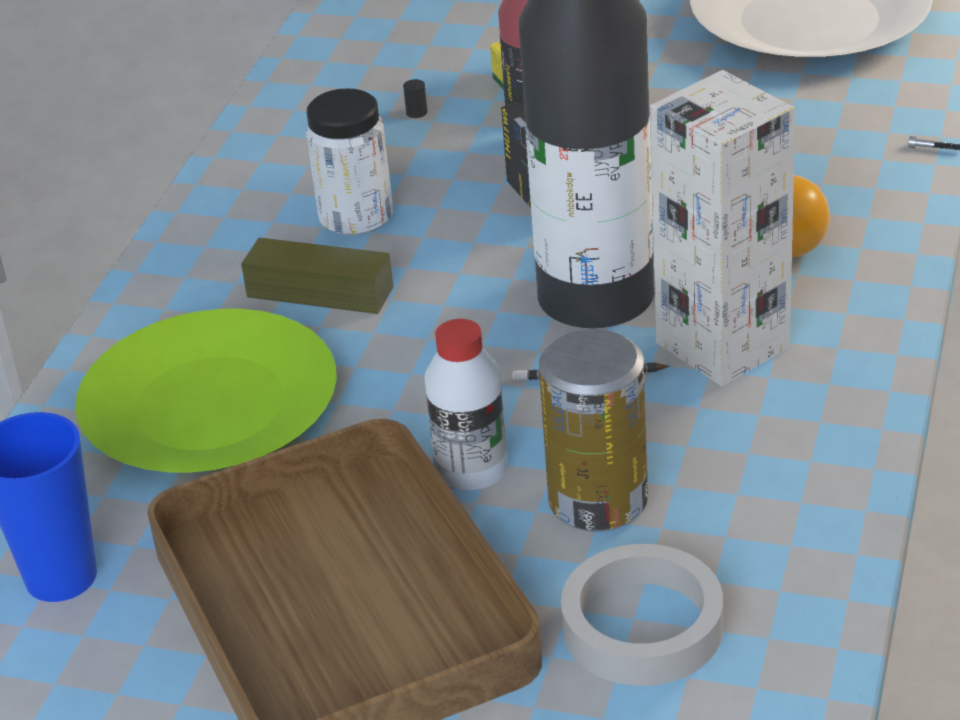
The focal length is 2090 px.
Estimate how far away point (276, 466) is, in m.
1.40
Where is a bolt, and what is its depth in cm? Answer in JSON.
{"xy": [931, 144], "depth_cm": 169.5}
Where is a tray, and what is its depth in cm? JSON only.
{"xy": [344, 583], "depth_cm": 134.3}
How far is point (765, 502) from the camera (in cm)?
137.9
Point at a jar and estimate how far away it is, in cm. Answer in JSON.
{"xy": [349, 161], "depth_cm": 161.3}
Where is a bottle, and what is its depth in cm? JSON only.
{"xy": [465, 408], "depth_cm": 136.7}
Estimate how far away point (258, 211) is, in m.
1.70
